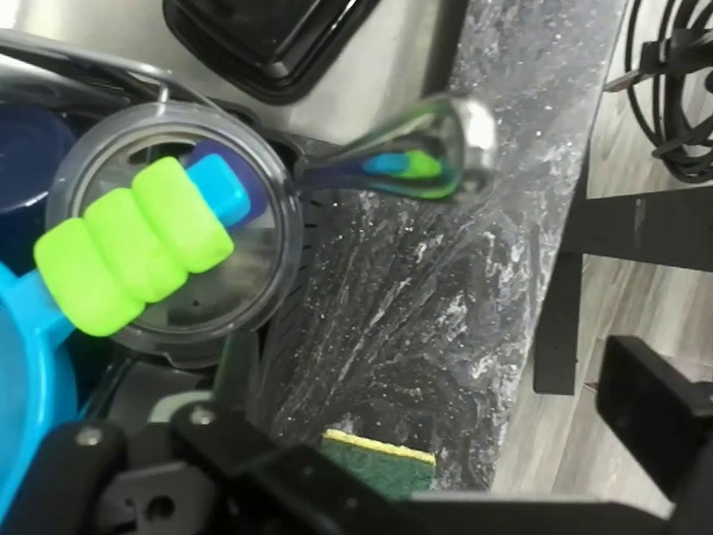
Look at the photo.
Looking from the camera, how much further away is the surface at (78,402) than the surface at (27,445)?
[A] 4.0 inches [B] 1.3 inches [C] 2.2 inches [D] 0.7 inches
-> [B]
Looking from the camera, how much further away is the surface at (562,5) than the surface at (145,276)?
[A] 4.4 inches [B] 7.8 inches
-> [B]
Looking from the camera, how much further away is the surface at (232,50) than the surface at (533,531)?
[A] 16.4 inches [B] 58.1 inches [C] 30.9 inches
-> [A]
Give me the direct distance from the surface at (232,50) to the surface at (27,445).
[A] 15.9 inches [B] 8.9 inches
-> [A]
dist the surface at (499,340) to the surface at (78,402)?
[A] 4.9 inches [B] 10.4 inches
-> [B]
